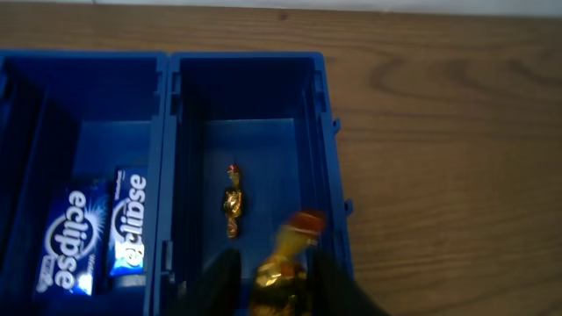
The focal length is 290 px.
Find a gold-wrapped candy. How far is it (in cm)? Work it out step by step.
Location: (233, 192)
Edge pixels: (232, 164), (232, 238)
Apparent size = 238 − 164 = 74 px
Real size ≈ 5.8 cm
Depth = focal length × real size / apparent size = 290 × 5.8 / 74 = 22.7 cm
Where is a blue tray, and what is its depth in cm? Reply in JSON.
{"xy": [248, 118], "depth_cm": 25.3}
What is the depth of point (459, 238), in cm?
24.4
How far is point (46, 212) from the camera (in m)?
0.192
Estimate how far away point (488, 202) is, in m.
0.258
